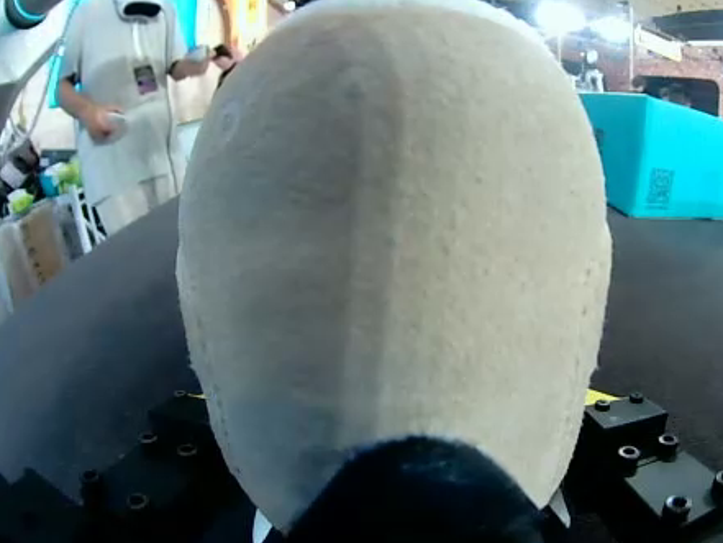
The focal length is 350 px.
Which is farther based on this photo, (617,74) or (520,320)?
(617,74)

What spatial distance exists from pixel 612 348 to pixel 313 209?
16.9 cm

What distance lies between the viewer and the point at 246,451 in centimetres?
5.2

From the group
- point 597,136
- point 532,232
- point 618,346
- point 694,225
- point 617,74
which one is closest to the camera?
point 532,232

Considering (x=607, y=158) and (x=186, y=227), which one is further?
(x=607, y=158)

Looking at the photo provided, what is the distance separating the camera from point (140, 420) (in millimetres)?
125

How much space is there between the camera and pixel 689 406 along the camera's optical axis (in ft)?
0.30

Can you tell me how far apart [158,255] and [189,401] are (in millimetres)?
272

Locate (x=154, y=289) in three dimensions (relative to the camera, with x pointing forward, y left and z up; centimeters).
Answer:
(23.7, 16.3, -1.6)

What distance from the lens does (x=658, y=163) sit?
258mm

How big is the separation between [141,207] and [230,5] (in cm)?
421.0

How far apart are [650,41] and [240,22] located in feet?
19.11

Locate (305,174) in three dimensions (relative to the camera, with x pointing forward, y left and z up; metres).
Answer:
(0.042, 0.007, 0.012)

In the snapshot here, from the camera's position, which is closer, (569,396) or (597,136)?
(569,396)

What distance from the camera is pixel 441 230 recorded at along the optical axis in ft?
0.13

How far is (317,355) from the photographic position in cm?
4.5

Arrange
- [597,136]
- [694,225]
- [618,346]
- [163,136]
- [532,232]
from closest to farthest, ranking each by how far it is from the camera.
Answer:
1. [532,232]
2. [618,346]
3. [694,225]
4. [597,136]
5. [163,136]

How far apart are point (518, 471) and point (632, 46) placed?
5749 millimetres

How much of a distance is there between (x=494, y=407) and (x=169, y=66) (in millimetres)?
1228

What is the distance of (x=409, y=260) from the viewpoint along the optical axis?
4.1cm

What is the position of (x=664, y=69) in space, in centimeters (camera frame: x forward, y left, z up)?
(278.7, -415.8, 285.9)

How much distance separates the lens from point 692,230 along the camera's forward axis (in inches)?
9.91

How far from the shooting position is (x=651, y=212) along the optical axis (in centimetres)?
28.6
